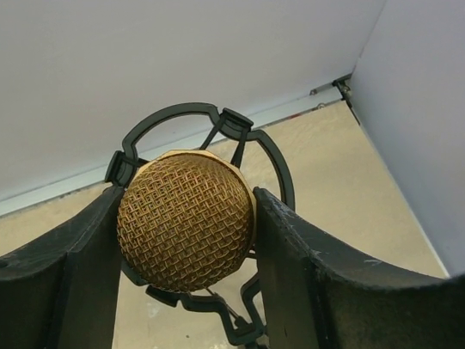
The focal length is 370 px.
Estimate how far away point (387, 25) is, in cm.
43.1
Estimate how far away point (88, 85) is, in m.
0.384
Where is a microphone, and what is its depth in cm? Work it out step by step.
Location: (187, 206)
Opposite edges: (186, 150), (186, 291)
Size in pixels = 291 - 150 = 141 px
Actual size ≈ 4.6 cm
Depth = focal length · actual size / size in pixels = 370 · 4.6 / 141 = 12.1 cm
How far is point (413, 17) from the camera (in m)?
0.382
